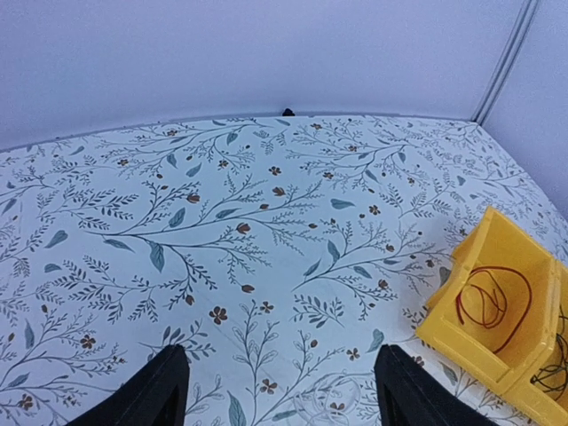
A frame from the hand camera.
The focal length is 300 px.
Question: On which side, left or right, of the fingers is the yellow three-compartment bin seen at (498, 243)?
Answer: Right.

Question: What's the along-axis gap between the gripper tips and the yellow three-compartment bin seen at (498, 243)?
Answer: ~7.7 in.

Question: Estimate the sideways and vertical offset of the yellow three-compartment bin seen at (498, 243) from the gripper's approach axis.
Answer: 10.5 in right, 3.3 in down.

